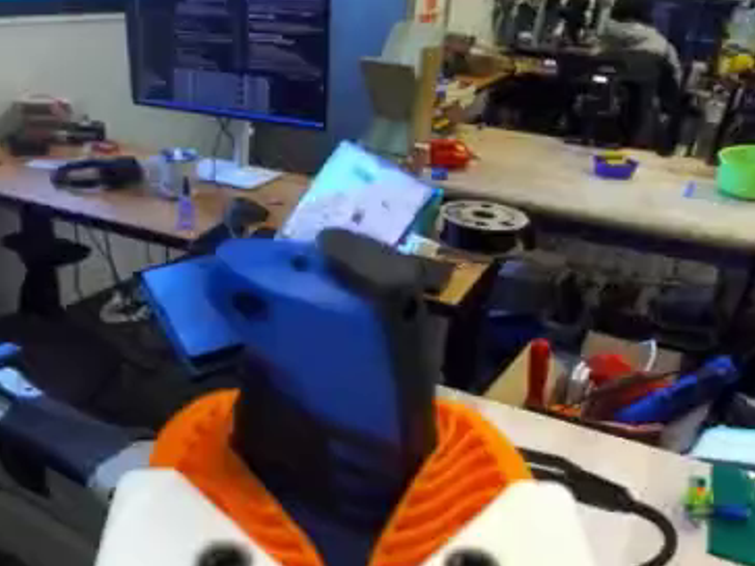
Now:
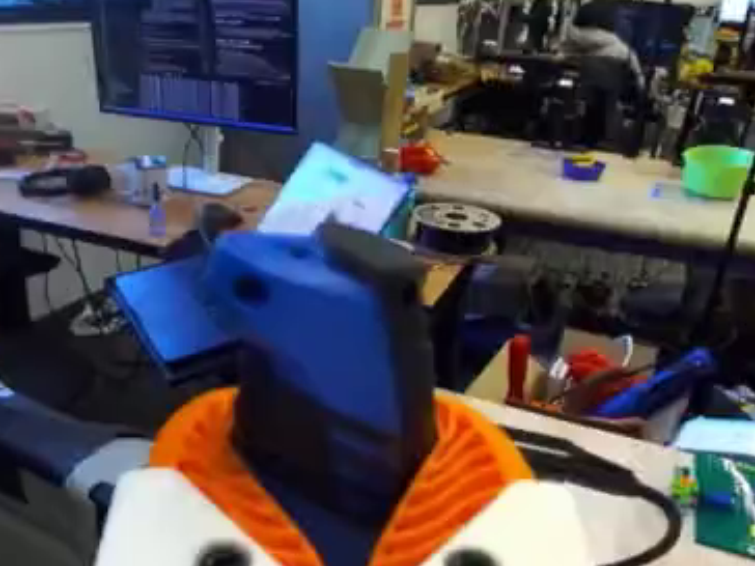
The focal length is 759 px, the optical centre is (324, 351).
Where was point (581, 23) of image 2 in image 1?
[619, 16]
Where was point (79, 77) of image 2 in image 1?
[113, 69]
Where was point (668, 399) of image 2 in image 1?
[689, 406]
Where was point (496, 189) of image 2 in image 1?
[525, 187]
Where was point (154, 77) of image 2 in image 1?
[187, 71]
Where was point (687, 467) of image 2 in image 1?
[703, 477]
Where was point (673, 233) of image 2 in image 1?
[704, 234]
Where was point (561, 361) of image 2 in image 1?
[582, 365]
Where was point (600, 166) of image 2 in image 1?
[632, 165]
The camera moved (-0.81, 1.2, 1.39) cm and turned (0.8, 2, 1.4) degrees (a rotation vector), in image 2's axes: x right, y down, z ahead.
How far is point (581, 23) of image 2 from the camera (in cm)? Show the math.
Same point in image 1: (619, 16)
Lens distortion: small
With the camera's turn undone = (619, 16) rotated by (-0.8, -2, -1.4) degrees = (579, 26)
Parallax in y = 26 − 23 = 3 px, too small to triangulate
Estimated depth ≈ 484.6 cm
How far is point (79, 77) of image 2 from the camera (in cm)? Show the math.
Same point in image 1: (113, 69)
Lens distortion: small
With the camera's turn undone = (113, 69) rotated by (-0.8, -2, -1.4) degrees = (79, 84)
Parallax in y = 84 − 77 = 7 px, too small to triangulate
Estimated depth ≈ 286.3 cm
